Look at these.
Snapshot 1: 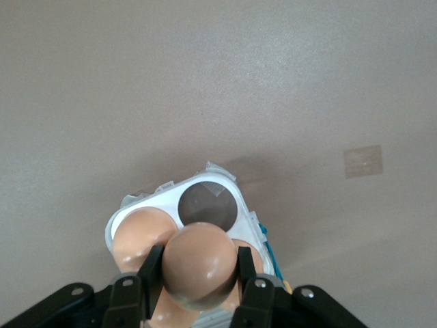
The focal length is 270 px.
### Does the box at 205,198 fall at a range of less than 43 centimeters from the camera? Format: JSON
{"result": true}

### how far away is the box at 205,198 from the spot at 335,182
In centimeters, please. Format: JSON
{"result_cm": 10.5}

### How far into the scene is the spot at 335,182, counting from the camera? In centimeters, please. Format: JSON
{"result_cm": 21.1}

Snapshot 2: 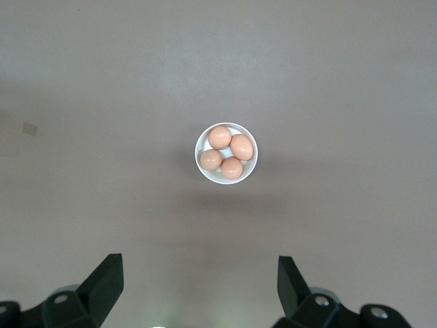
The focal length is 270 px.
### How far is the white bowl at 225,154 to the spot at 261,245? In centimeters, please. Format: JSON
{"result_cm": 22.6}

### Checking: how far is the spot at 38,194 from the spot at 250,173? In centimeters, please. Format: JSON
{"result_cm": 47.1}

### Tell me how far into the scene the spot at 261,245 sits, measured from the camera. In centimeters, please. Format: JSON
{"result_cm": 59.3}

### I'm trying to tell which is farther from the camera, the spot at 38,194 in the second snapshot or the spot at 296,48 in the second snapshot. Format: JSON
{"result": "spot at 38,194 in the second snapshot"}

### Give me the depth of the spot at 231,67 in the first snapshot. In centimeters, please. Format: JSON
{"result_cm": 20.2}

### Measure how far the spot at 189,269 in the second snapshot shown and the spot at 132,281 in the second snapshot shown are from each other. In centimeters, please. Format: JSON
{"result_cm": 14.3}

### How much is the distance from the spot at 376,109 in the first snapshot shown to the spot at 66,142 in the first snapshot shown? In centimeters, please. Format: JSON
{"result_cm": 24.6}

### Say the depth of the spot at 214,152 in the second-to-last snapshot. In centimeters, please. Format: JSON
{"result_cm": 21.1}

